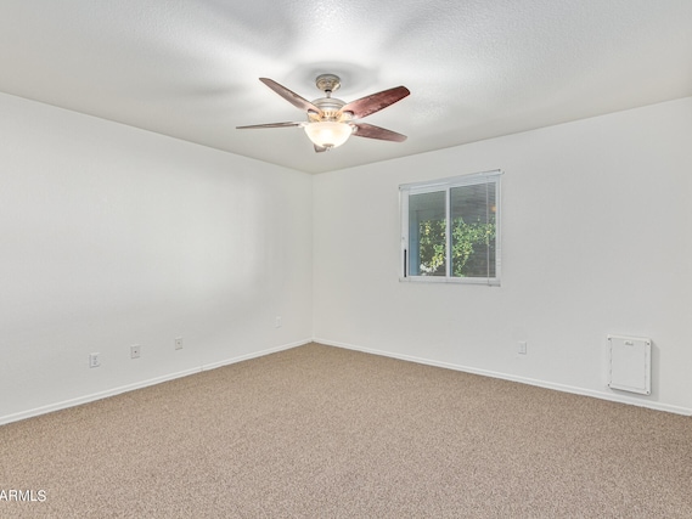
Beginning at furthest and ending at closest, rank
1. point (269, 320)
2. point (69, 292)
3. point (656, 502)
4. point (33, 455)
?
point (269, 320) > point (69, 292) > point (33, 455) > point (656, 502)

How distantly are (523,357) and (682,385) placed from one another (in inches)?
45.5

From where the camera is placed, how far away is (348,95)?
9.32ft

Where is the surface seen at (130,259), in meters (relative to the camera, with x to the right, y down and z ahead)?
(-1.96, 0.00, 3.60)

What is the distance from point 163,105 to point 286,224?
229cm

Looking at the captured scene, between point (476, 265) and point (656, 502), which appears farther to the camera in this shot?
point (476, 265)

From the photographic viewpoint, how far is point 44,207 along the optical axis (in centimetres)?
307

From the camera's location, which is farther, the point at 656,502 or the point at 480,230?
the point at 480,230

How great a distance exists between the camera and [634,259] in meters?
3.13

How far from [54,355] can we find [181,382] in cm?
108

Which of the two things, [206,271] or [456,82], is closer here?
[456,82]

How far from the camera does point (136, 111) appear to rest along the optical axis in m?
3.21

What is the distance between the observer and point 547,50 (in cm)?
223

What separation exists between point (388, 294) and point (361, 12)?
3292 millimetres

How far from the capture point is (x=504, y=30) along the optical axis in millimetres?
2053

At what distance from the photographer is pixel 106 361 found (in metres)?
3.43

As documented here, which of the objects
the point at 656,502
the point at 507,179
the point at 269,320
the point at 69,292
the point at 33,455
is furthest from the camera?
the point at 269,320

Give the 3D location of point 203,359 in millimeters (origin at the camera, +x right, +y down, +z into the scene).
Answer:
(-1516, 1064, 4201)

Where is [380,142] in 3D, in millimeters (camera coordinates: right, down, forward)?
(348, -1190, 3996)

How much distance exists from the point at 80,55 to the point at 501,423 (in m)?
3.60

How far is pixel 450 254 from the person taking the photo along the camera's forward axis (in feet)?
14.0

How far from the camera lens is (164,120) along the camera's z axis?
344cm

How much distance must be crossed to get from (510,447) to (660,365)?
62.5 inches
